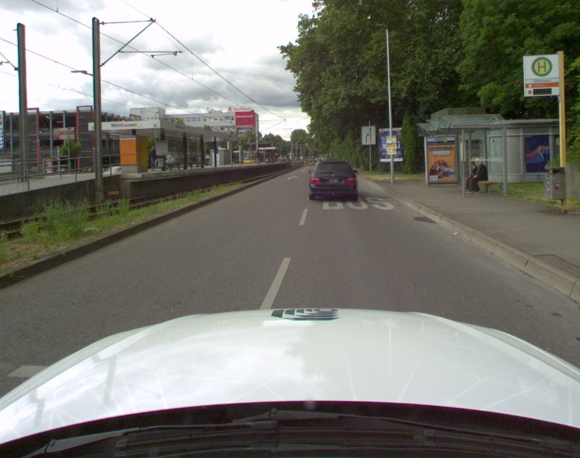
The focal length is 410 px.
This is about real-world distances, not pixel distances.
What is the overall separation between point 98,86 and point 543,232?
15.9 m

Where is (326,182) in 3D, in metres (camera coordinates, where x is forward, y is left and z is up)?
(13.36, -1.20, 1.55)

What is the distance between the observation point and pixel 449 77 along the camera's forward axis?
3306 cm

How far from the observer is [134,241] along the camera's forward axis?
7855mm

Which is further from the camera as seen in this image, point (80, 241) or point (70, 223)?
point (70, 223)

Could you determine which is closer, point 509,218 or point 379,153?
point 509,218

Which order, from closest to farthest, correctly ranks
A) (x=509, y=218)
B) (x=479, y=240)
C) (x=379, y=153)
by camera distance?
(x=479, y=240) → (x=509, y=218) → (x=379, y=153)

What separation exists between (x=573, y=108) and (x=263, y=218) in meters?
8.84

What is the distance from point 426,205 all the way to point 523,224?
3.51 meters

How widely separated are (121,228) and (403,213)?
7.08m

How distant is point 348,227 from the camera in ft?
29.3

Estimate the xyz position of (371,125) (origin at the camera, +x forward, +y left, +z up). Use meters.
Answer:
(38.33, -7.99, 10.01)

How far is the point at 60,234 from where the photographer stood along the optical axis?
7.40 metres

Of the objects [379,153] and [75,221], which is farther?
[379,153]

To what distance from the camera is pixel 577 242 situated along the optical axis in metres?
6.17

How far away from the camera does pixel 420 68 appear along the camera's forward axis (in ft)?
97.4

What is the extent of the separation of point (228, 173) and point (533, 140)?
2368 cm

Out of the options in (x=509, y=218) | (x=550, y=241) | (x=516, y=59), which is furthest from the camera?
(x=516, y=59)

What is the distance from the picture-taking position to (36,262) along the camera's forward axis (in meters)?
5.84

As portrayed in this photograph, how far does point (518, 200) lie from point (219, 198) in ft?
32.7

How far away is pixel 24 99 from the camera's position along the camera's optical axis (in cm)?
1643

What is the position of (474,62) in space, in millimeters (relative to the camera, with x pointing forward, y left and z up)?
(23816, -11638, 10240)

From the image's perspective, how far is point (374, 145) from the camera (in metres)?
37.7
